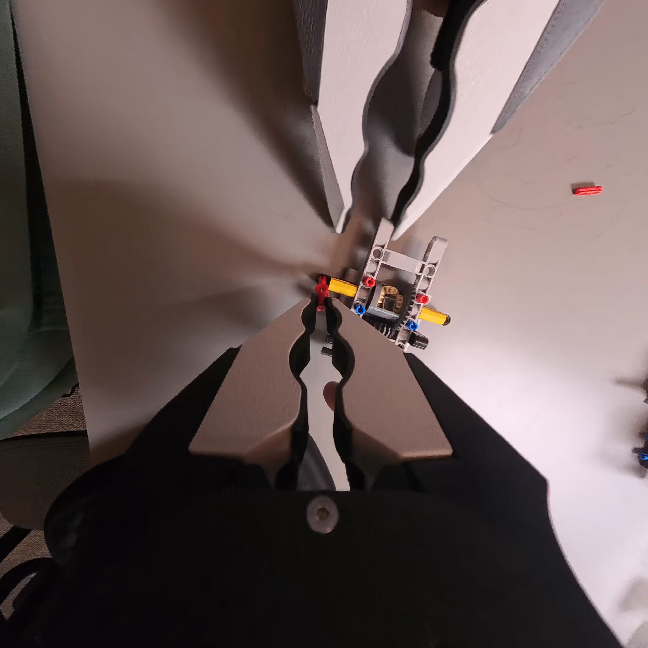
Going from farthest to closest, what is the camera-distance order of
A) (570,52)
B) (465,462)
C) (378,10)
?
(570,52) > (378,10) > (465,462)

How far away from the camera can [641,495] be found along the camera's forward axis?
231 mm

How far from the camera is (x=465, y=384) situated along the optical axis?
195mm

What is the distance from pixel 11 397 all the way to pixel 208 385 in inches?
7.81

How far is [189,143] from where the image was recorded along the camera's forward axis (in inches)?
5.86

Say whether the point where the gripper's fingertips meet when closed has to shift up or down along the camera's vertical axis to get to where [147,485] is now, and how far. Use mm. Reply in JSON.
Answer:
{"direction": "down", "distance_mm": 49}

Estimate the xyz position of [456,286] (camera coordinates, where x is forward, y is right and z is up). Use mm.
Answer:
(179, 87, 25)

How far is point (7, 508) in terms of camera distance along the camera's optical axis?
0.252 m

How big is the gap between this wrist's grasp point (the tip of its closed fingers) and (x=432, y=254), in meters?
0.066

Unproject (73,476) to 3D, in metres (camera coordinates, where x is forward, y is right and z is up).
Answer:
(0.245, -0.226, -0.138)

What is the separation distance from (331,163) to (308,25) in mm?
42

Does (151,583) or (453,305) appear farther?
(453,305)

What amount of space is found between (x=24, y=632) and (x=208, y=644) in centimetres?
75.2

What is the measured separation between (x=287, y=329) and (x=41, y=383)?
0.208 metres

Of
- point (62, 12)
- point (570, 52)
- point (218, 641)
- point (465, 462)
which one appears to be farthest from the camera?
point (570, 52)

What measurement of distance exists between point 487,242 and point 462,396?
0.352ft

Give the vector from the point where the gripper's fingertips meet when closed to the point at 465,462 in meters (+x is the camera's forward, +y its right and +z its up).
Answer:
(-0.091, 0.032, -0.046)

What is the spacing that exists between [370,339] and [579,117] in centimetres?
19.8

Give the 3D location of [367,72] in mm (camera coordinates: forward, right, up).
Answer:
(96, 15, 89)

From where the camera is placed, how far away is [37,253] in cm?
16.1

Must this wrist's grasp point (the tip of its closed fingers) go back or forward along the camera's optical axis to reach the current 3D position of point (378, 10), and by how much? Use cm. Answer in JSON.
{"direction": "back", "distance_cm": 6.8}

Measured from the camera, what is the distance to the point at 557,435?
0.211 metres

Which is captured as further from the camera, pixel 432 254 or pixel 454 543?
pixel 432 254

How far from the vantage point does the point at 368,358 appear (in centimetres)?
9.2

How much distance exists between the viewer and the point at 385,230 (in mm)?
150

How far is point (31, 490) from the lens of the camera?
248 mm
